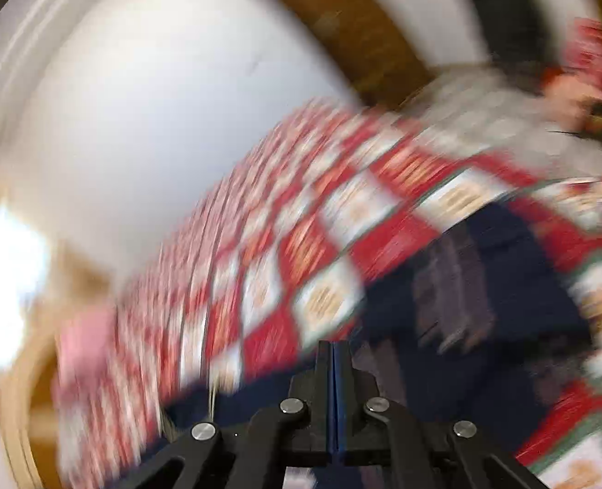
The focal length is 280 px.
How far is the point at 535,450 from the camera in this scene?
8.9 centimetres

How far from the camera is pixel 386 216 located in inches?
13.08

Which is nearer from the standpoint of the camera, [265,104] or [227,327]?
[227,327]

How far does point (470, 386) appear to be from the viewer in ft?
0.475

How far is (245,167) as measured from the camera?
1.219m

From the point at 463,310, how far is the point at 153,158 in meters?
2.316

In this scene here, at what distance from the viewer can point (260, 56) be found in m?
1.869

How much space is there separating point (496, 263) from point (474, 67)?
2424 millimetres

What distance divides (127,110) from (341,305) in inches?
92.39

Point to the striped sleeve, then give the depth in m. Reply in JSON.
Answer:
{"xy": [453, 299], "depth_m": 0.194}

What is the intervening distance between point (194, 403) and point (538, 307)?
0.404 m

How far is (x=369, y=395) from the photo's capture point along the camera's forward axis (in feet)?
0.268

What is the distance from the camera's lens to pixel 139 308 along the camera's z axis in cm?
106.2

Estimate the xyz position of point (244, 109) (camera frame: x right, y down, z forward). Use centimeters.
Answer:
(-45.8, -106.3, 202.2)

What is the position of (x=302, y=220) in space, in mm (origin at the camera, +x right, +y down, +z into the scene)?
(2, -40, 480)

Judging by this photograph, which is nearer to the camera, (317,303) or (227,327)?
(317,303)

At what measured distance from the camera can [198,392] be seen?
12.93 inches
